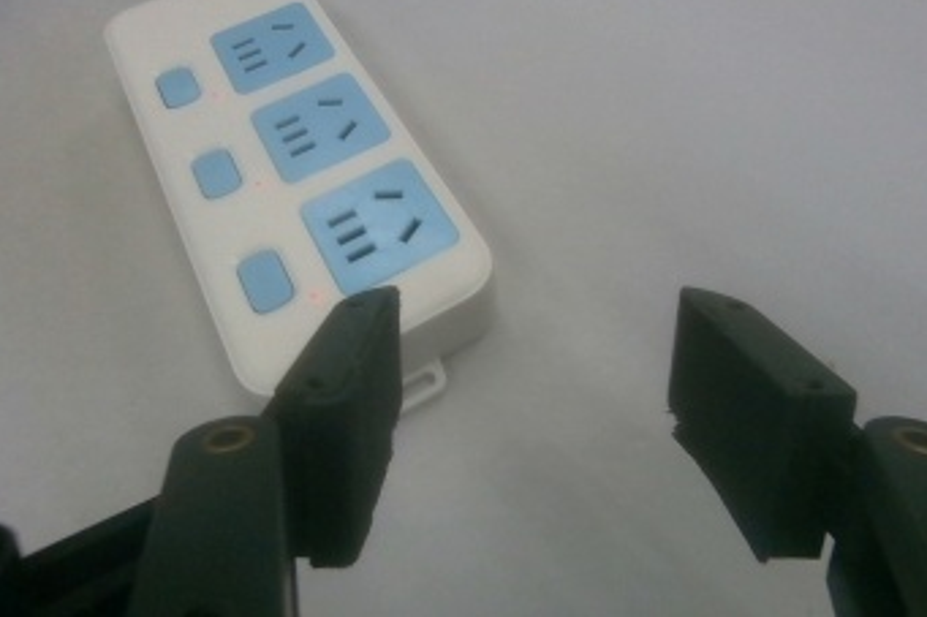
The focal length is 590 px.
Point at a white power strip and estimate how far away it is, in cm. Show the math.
Location: (316, 210)
Endpoints: (185, 241), (417, 148)
Size in the image = sqrt((417 - 185)^2 + (241 - 148)^2) = 250 px
Actual size ≈ 6.9 cm
Distance from the camera = focal length * actual size / size in the image = 590 * 6.9 / 250 = 16.3 cm
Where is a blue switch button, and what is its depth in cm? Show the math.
Location: (265, 278)
Endpoints: (246, 290), (286, 272)
Size in the image = sqrt((286 - 246)^2 + (290 - 272)^2) = 44 px
Actual size ≈ 1.1 cm
Distance from the camera = focal length * actual size / size in the image = 590 * 1.1 / 44 = 14.8 cm
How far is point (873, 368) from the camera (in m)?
0.164
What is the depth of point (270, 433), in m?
0.068
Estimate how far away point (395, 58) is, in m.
0.229
